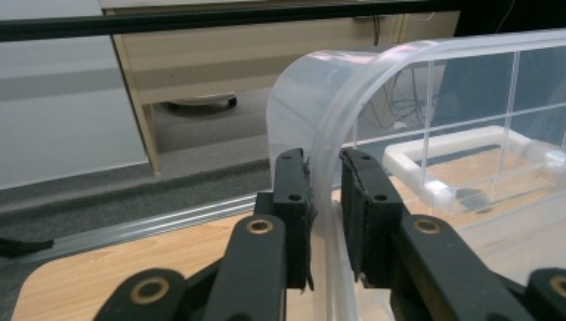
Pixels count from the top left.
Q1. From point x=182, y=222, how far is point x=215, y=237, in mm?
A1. 883

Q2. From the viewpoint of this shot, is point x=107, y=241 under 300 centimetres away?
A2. yep

